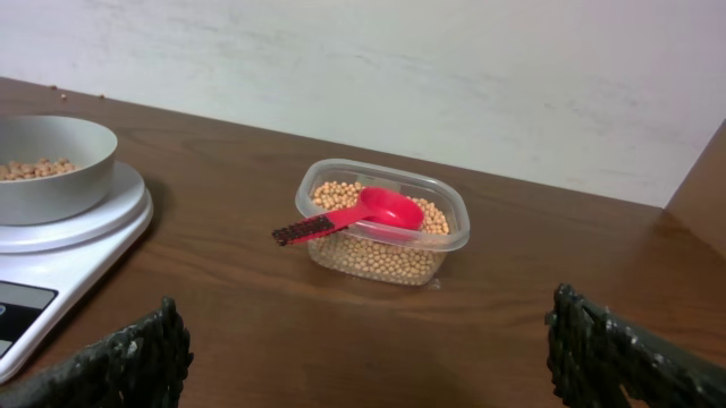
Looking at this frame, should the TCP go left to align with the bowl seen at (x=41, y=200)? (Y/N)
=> Y
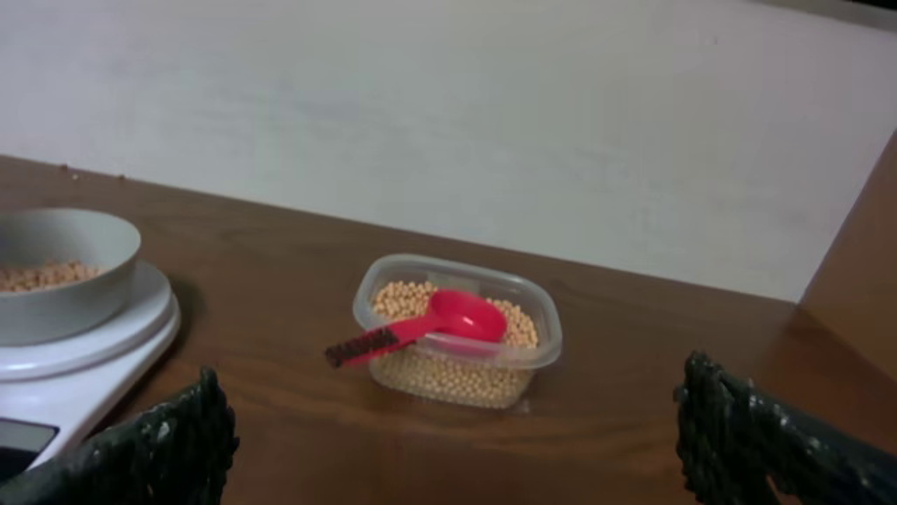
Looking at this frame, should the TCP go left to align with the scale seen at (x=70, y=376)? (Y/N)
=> Y
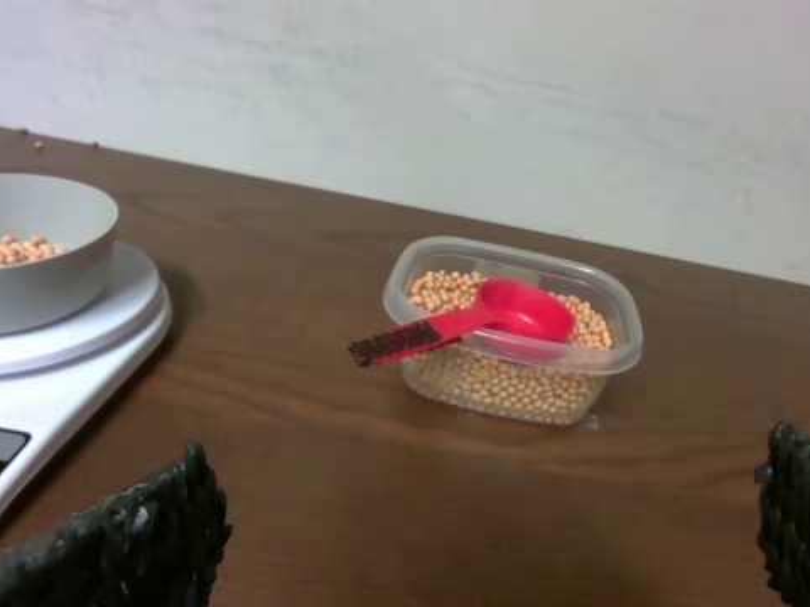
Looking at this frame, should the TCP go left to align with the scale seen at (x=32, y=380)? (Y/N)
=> Y
